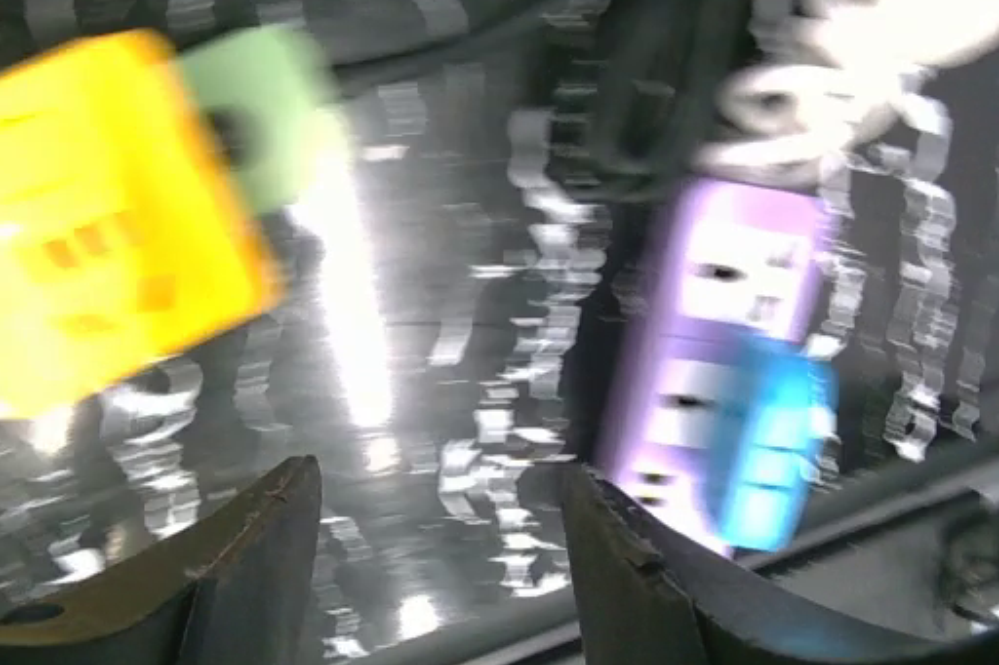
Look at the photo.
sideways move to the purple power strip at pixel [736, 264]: Right 10.1cm.
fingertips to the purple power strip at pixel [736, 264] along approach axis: 12.3cm.
